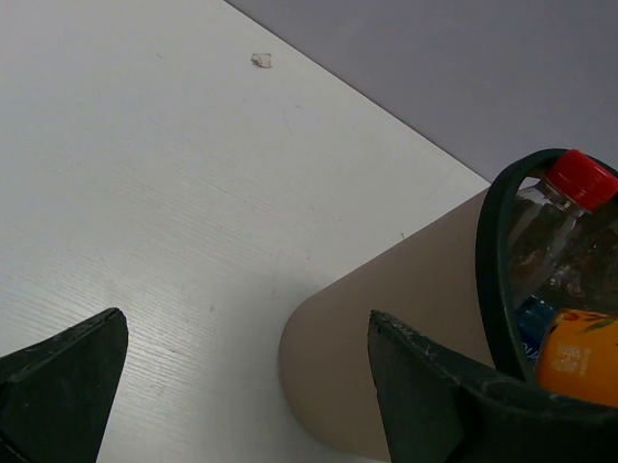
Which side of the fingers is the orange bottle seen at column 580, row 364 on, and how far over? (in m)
right: 0.147 m
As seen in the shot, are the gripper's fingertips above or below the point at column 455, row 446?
above
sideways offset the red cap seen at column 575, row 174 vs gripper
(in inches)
right: 6.9 in
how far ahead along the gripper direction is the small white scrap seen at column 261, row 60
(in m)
0.432 m
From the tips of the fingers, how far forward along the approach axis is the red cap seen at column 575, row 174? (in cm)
10.9 cm
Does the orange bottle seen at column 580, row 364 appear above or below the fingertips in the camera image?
below
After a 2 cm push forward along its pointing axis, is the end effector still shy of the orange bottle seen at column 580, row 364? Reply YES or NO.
NO
